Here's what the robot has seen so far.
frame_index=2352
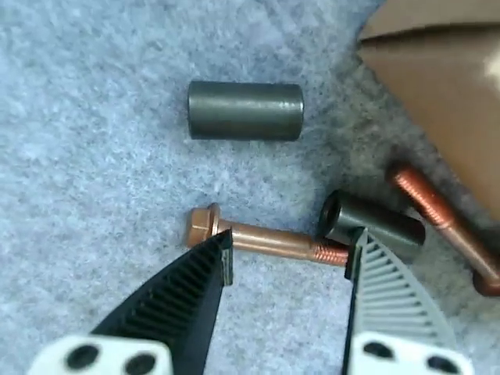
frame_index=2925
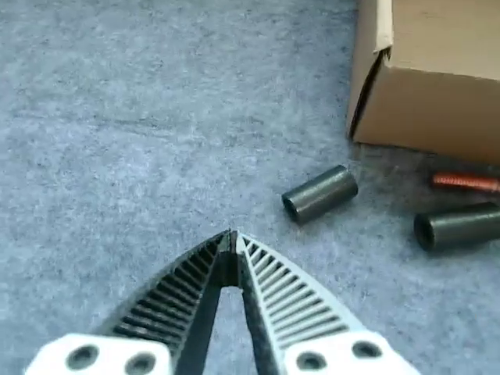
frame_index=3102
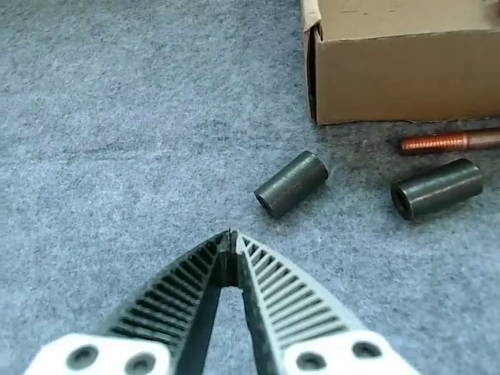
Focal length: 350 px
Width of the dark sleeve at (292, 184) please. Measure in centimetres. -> About 1.7 cm
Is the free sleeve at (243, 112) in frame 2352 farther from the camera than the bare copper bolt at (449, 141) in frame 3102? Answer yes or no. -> No
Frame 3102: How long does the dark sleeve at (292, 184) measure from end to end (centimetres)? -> About 3.5 cm
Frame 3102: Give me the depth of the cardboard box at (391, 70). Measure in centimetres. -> About 14.6 cm
